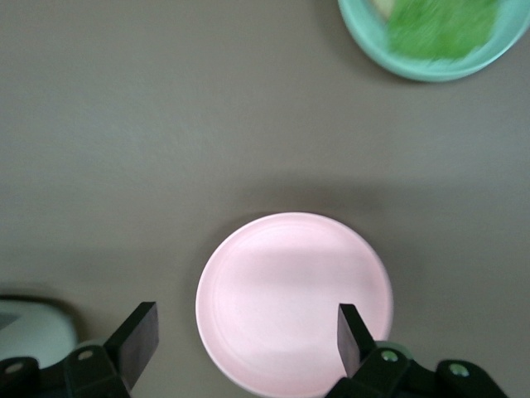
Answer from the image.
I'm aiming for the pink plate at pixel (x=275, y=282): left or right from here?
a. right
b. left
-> a.
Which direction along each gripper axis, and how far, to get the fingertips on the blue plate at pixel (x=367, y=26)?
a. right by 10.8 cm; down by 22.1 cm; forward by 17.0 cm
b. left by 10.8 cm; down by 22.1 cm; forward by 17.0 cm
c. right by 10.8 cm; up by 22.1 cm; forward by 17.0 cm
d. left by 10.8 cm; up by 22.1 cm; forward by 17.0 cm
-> c.
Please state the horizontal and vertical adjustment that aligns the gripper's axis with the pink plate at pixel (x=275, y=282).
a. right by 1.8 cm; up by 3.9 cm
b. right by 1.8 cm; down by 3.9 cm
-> b.
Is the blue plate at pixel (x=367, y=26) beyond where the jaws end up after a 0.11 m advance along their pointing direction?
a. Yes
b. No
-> a.
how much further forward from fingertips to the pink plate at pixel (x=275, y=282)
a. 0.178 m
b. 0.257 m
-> a.
